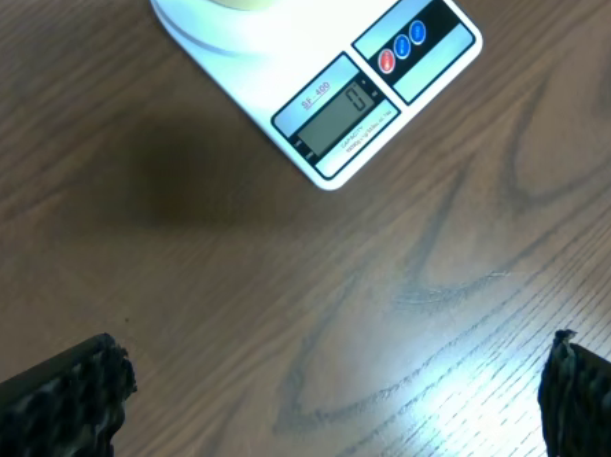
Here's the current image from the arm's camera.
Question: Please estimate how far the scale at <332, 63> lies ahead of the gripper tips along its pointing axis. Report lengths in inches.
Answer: 9.0 in or so.

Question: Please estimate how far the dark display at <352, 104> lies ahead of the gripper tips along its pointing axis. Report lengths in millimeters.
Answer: 219 mm or so.

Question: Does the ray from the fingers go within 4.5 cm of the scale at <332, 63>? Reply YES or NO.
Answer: YES

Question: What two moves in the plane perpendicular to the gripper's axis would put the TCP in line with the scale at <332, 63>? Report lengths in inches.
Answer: You'd move 0.2 in to the left and 1.2 in up.

